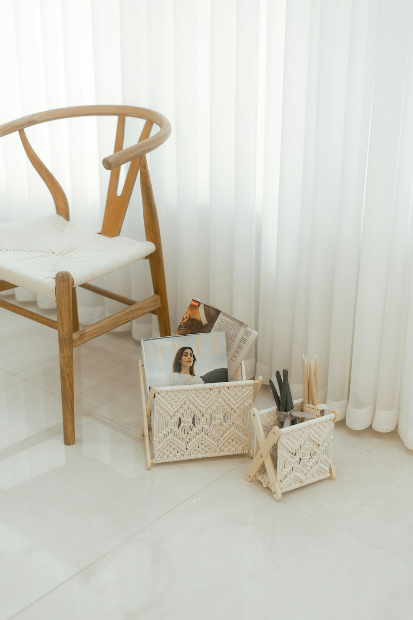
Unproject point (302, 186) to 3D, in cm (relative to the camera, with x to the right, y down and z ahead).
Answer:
(23, -30, 158)

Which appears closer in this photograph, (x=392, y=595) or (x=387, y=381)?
(x=392, y=595)

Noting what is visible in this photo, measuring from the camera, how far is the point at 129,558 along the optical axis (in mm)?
1257

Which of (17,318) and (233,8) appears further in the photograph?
(17,318)

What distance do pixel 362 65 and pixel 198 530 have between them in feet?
3.43

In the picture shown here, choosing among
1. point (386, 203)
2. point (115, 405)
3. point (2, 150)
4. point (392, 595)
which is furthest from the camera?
point (2, 150)

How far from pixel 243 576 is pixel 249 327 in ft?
1.95

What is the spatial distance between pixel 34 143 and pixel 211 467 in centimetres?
126

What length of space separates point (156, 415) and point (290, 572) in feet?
1.46

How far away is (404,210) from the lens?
1.43m

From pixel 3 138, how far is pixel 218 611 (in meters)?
1.71

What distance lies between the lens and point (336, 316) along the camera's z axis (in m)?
1.60

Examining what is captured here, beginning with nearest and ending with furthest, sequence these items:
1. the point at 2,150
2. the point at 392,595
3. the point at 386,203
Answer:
1. the point at 392,595
2. the point at 386,203
3. the point at 2,150

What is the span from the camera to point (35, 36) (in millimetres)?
2061

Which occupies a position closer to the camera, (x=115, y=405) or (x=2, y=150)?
(x=115, y=405)

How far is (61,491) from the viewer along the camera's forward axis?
56.6 inches

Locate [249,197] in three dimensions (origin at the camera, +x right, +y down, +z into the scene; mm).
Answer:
(113, -292, 1705)

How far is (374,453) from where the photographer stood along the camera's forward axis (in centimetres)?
158

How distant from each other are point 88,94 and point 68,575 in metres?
1.40

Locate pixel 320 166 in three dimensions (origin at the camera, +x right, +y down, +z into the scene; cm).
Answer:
(27, -34, 153)

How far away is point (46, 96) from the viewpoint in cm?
208

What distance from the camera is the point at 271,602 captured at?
1.17m

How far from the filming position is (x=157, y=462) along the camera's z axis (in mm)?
1521
